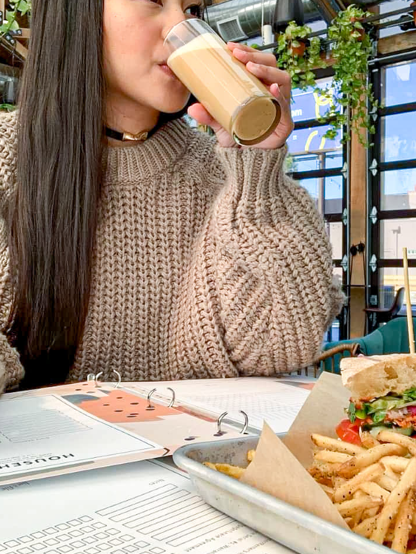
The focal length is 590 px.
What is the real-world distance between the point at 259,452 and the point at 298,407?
0.47m

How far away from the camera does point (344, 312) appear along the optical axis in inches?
291

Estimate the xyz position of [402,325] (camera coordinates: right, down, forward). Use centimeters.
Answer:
(138, 34, 418)

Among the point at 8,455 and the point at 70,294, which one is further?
the point at 70,294

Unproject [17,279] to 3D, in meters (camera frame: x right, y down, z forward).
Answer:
(-0.41, 0.00, 1.27)

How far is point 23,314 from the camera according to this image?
50.4 inches

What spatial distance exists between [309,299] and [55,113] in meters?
0.71

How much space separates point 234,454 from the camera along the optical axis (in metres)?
0.59

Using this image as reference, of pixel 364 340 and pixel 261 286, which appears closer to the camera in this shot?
pixel 261 286

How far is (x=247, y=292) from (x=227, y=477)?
0.83 metres

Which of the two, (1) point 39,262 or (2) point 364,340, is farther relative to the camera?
(2) point 364,340

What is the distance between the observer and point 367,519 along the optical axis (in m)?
0.45

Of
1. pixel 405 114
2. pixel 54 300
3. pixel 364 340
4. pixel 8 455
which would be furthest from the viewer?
pixel 405 114

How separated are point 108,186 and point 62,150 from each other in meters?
0.13

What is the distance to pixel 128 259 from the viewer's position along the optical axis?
4.48 feet

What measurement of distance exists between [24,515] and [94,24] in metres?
1.10

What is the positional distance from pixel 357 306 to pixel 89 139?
248 inches

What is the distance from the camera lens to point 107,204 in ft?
4.52

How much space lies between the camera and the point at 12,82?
19.7 ft

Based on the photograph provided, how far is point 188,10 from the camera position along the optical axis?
1.34 m

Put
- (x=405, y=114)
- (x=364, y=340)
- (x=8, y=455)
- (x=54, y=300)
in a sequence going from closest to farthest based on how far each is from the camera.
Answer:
(x=8, y=455), (x=54, y=300), (x=364, y=340), (x=405, y=114)

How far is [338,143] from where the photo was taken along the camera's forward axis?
7.41 meters

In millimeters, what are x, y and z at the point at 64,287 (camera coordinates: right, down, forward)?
(-302, 22, 1263)
